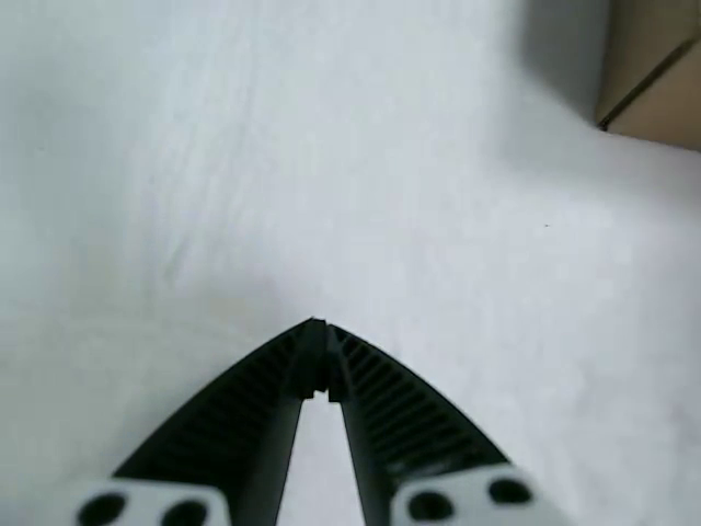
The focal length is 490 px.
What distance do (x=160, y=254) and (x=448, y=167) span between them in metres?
0.10

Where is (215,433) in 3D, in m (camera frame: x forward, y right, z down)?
(0.091, -0.025, 0.031)

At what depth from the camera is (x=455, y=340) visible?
0.505ft

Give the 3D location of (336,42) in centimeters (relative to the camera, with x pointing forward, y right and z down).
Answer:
(17.8, -0.5, -7.9)

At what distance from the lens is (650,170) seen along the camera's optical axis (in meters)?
0.17

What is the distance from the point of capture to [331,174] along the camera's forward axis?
16.6 cm

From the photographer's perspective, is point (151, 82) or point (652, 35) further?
point (151, 82)

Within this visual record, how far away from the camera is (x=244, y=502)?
7.7 centimetres

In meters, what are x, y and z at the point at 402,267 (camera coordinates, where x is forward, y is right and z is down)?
(0.159, 0.017, 0.002)

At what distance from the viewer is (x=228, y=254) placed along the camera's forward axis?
15.9 centimetres

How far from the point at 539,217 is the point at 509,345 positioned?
0.04 meters

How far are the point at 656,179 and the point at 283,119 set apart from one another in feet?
0.42

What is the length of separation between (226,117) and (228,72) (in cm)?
1.7

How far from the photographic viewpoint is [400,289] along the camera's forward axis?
6.20 inches

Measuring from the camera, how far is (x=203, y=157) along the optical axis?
167 millimetres

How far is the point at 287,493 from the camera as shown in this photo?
0.470 ft

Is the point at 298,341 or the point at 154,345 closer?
the point at 298,341

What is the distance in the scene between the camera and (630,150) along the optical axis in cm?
16.8

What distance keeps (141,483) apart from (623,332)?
142 mm

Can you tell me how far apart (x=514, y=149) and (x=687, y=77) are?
5.2cm

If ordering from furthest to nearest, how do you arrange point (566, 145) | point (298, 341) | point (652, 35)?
point (566, 145), point (652, 35), point (298, 341)

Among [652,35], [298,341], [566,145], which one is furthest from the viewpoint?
[566,145]
